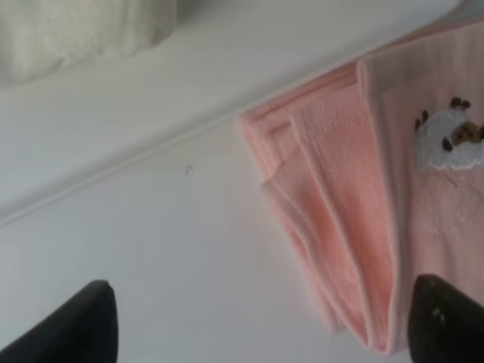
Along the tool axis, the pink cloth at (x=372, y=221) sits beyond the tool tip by 10 cm.
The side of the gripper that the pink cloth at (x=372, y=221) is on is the right.
